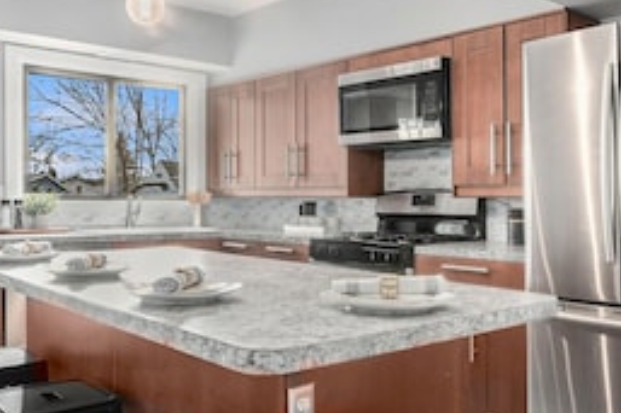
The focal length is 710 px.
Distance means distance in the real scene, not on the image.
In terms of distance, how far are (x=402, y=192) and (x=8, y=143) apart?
268cm

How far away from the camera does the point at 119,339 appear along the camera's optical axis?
84.5 inches

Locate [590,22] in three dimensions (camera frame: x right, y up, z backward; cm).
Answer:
(142, 93, -357)

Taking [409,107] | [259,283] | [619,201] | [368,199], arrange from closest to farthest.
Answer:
[259,283], [619,201], [409,107], [368,199]

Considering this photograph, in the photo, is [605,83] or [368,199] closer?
[605,83]

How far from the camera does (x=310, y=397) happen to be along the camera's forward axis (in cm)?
152

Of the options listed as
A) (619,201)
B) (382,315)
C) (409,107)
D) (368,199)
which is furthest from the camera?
(368,199)

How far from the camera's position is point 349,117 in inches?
177

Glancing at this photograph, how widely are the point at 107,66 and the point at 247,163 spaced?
1.26 meters

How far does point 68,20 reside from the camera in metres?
4.85

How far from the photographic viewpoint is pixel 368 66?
442cm

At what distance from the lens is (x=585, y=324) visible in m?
2.77

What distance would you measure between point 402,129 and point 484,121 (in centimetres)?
54

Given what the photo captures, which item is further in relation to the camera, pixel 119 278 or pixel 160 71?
pixel 160 71

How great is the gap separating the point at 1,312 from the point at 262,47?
268cm

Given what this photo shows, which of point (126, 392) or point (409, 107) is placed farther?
point (409, 107)

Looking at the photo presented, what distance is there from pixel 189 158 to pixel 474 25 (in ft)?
9.31

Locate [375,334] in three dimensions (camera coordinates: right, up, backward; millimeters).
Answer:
(120, -235, -1293)

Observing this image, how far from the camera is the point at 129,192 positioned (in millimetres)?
5479

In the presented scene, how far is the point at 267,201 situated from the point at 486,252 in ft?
8.25

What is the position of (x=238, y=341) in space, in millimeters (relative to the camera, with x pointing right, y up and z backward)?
(-123, -231, -1209)

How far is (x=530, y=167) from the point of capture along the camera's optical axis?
9.86 ft

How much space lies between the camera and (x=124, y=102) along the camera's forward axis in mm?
5480
